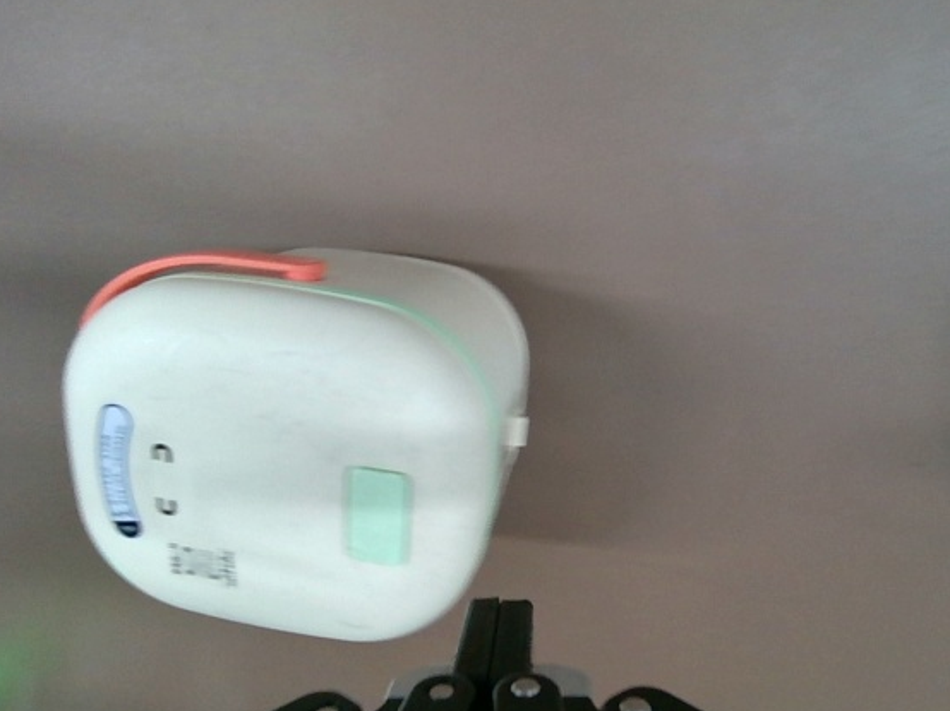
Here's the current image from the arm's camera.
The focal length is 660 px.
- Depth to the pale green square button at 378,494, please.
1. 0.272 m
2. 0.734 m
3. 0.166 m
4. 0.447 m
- 1
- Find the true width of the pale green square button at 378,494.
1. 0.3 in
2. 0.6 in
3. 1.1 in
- 3
